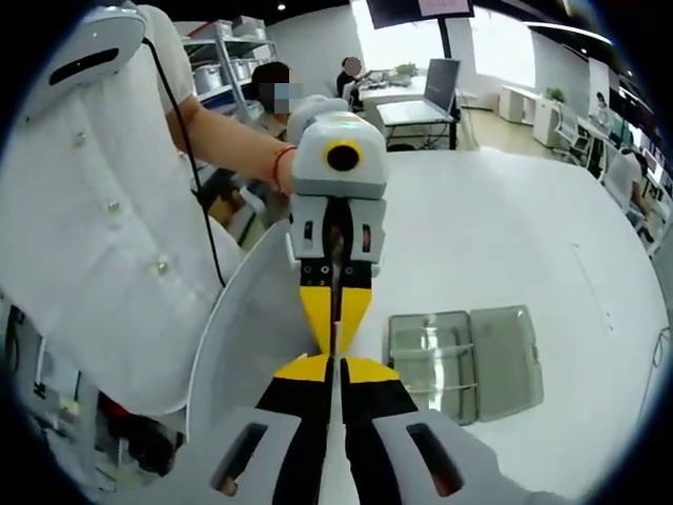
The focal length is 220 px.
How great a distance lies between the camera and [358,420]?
0.188 ft

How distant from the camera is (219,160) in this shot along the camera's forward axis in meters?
0.27

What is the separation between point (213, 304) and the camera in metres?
0.24

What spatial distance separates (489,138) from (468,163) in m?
2.79

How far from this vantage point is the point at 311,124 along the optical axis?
136 millimetres

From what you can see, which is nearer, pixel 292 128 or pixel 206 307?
pixel 292 128

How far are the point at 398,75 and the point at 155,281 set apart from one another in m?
3.26

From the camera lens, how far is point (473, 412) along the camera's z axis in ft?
0.59

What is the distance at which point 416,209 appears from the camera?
488mm

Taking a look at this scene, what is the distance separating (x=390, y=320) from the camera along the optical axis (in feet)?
0.94

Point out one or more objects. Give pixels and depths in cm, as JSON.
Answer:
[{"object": "box", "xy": [463, 363], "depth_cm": 25.1}]

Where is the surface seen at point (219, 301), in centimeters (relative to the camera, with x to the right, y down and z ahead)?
(-14.4, 5.4, 24.2)

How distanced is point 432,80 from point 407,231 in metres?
0.78

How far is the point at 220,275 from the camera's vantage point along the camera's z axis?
251 millimetres

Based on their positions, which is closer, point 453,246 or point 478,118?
point 453,246

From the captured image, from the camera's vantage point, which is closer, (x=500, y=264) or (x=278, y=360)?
(x=278, y=360)

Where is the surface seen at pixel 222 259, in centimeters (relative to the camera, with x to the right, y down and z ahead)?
(-15.2, 0.3, 26.7)

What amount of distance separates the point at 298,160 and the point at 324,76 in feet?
14.75
